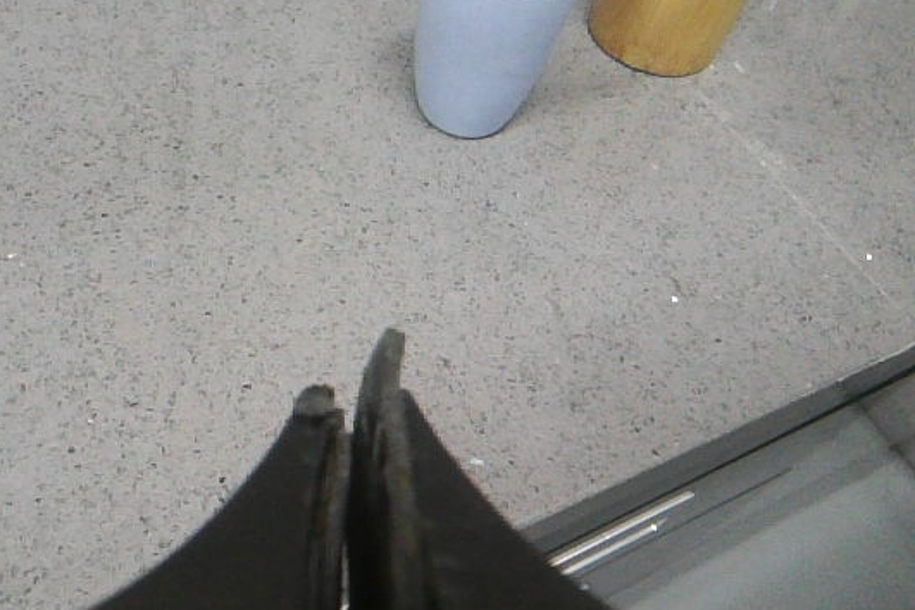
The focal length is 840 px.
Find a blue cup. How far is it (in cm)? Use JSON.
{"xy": [488, 23], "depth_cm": 38.7}
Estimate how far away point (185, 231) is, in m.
0.406
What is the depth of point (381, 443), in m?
0.097
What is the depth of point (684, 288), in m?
0.418
